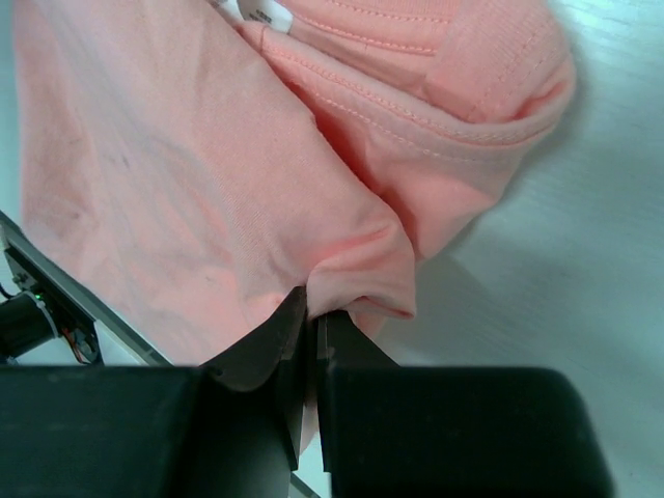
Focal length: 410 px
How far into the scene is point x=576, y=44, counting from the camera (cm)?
10.3 cm
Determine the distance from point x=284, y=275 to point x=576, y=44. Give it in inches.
4.4 in
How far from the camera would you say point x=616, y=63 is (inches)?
3.9 in
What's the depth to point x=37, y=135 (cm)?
23.0 cm
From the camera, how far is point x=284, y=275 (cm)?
15.1 cm
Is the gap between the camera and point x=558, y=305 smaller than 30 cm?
yes
